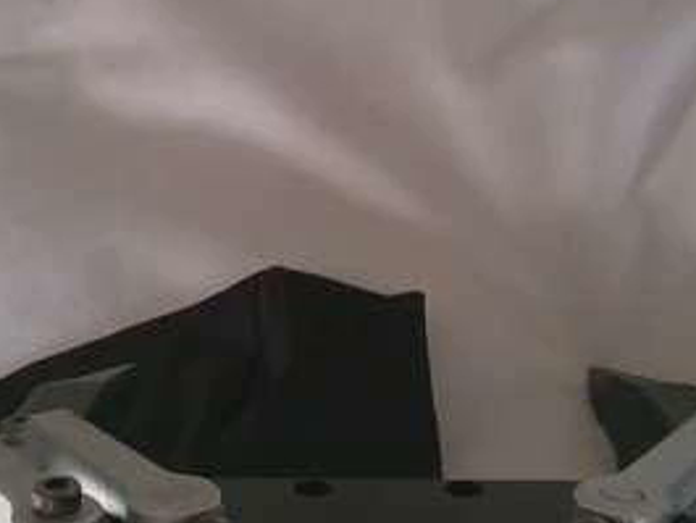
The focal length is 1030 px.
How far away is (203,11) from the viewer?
381mm

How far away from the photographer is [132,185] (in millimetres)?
327

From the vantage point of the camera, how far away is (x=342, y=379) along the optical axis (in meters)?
0.211

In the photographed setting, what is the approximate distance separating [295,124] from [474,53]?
0.056 m

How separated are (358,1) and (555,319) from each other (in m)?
0.164

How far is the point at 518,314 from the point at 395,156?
7.3 cm

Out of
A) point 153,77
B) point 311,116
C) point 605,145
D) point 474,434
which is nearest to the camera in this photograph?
point 474,434

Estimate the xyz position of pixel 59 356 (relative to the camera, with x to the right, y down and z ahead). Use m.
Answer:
(-0.074, 0.024, 0.267)

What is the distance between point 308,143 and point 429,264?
74 mm

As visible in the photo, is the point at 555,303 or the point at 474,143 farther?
the point at 474,143

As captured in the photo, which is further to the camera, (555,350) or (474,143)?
(474,143)

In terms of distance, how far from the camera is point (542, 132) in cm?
24.0

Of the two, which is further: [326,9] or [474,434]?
[326,9]

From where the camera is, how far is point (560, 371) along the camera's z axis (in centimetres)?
19.0

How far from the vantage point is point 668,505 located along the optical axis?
130 millimetres

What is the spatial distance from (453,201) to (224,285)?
0.064 meters

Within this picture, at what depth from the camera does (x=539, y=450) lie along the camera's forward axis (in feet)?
0.591

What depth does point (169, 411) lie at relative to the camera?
23.1cm

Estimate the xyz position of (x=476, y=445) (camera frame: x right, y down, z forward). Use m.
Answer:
(0.023, 0.032, 0.188)

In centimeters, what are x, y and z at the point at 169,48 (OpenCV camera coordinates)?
(-6.7, -8.0, 37.8)

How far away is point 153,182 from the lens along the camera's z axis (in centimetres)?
32.1

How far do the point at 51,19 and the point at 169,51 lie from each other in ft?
0.414

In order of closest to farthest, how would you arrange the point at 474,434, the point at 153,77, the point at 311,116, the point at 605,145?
the point at 474,434 → the point at 605,145 → the point at 311,116 → the point at 153,77
